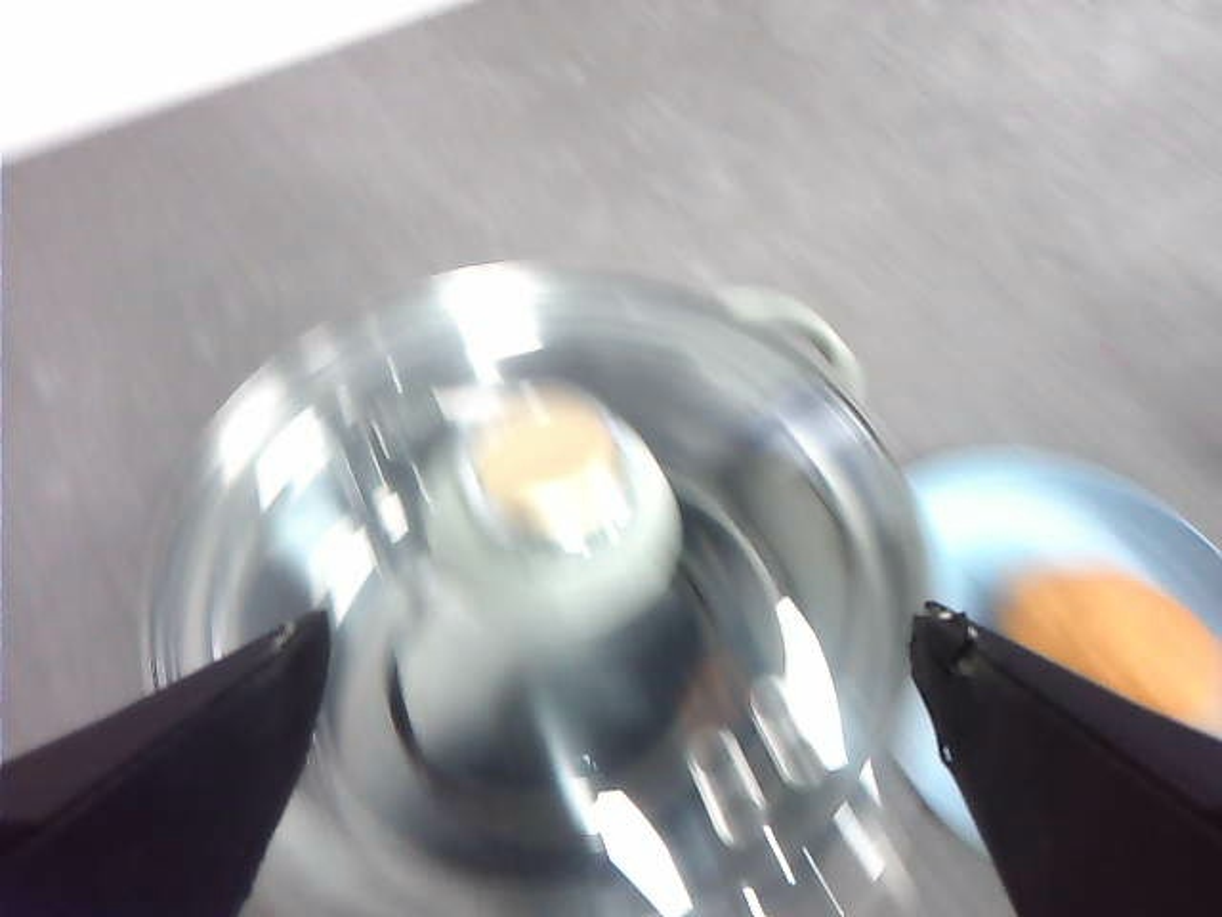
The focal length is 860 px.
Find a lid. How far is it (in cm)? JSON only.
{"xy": [596, 530], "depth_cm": 23.3}
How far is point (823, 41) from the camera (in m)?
0.658
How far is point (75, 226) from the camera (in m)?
0.538
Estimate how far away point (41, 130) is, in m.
0.570
